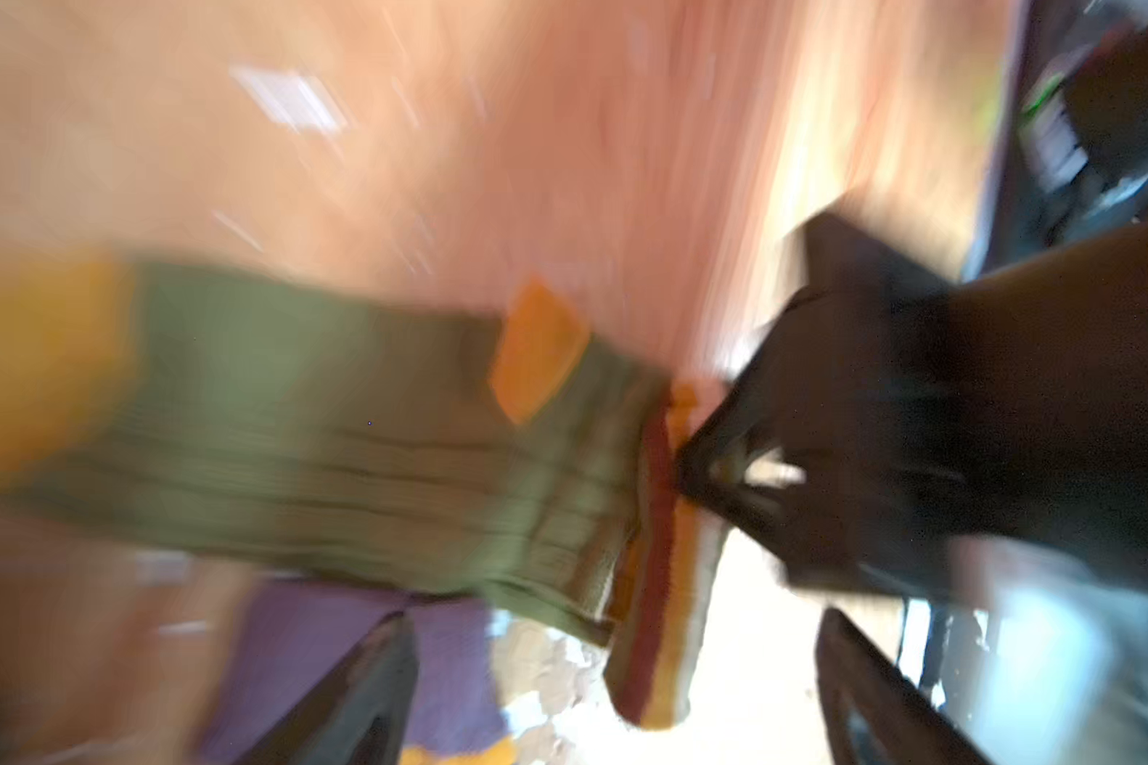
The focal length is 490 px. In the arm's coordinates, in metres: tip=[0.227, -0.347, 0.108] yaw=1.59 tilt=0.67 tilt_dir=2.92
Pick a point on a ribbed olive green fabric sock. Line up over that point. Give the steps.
Ribbed olive green fabric sock: at (312, 440)
Spot straight below the gripper: (562, 553)
Gap right in the picture ≈ -0.086 m
Gap up in the picture ≈ 0.038 m
Picture right, in the arm's axes = (cos(yaw), sin(yaw)) = (cos(1.59), sin(1.59)) = (-0.019, 1.000)
Picture up, in the arm's axes = (-sin(yaw), cos(yaw)) = (-1.000, -0.019)
Move = gap right * picture right + gap up * picture up = -0.086 * (-0.019, 1.000) + 0.038 * (-1.000, -0.019) = (-0.036, -0.087) m
Goal = tip + move = (0.227, -0.347) + (-0.036, -0.087) = (0.191, -0.434) m
Distance to move = sqrt((-0.036)^2 + (-0.087)^2) = 0.094 m
Lined up before the move (within 0.02 m)? 0.094 >= 0.02, so no
